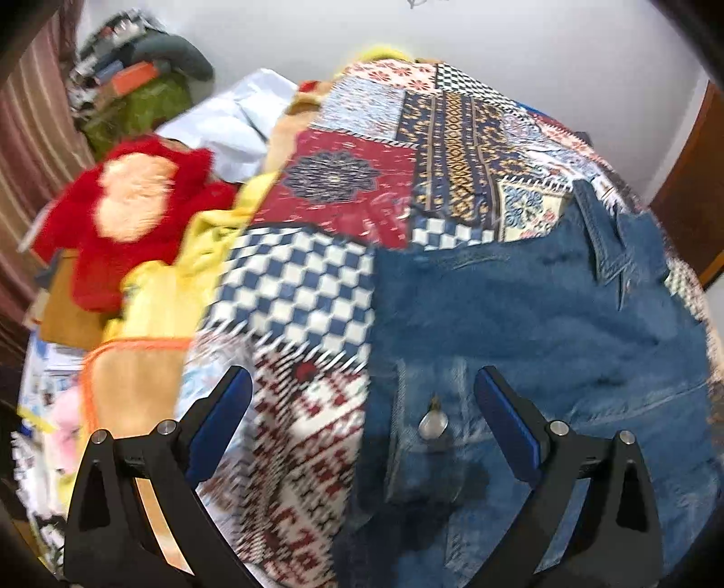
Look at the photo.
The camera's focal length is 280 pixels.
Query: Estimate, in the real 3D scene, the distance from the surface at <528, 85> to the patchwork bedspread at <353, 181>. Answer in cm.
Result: 138.9
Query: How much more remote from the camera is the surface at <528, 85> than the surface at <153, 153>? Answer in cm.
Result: 64.4
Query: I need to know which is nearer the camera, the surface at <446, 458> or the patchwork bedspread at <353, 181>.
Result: surface at <446, 458>
